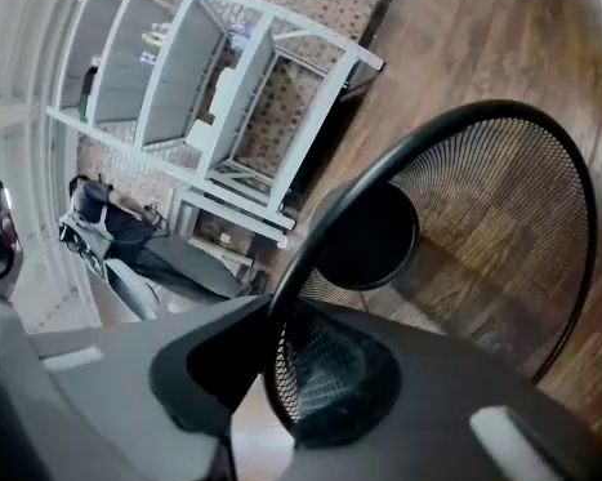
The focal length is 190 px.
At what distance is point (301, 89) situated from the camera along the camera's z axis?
42.25 inches

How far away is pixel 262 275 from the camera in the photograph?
119.8cm

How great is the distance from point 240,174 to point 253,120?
16.32 inches

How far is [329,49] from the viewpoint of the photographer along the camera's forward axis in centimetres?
91.0

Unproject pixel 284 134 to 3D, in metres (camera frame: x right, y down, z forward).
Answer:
(-0.115, -0.760, 1.257)

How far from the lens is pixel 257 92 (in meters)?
1.06

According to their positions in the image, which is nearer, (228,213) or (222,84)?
(222,84)

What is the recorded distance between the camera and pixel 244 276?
1.96 meters

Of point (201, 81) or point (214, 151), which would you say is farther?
point (201, 81)

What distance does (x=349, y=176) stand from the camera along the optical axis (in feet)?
2.11

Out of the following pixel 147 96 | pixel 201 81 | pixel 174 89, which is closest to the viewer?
pixel 147 96

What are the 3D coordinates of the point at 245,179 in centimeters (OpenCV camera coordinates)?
(-43.6, -47.1, 142.8)

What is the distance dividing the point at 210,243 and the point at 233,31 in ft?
5.75

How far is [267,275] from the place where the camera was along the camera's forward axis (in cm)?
118.9

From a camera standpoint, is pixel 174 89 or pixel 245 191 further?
pixel 245 191

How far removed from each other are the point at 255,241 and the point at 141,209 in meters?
1.01

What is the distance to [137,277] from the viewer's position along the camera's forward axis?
2.469 feet

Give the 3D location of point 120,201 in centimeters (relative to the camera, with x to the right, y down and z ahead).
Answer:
(-99.2, -17.5, 80.1)

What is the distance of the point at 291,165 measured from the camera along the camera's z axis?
869 mm

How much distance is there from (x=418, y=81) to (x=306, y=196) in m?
0.76

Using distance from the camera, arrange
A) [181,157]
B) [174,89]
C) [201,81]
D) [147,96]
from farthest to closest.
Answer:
[181,157] → [201,81] → [174,89] → [147,96]

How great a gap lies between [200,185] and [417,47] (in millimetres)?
1092

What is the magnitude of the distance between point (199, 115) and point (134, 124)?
633mm
